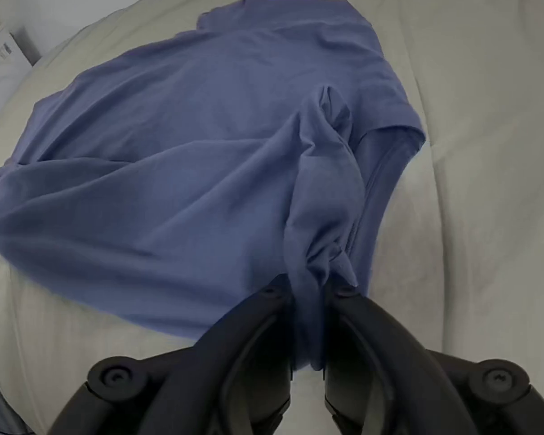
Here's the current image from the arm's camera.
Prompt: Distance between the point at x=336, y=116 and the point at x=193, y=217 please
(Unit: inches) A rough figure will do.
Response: 4 in

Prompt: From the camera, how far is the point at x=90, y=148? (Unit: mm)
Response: 225 mm

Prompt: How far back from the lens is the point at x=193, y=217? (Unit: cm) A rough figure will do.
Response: 16 cm

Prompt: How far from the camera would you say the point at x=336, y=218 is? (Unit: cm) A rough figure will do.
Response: 12 cm

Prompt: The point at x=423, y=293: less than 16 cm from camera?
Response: Yes

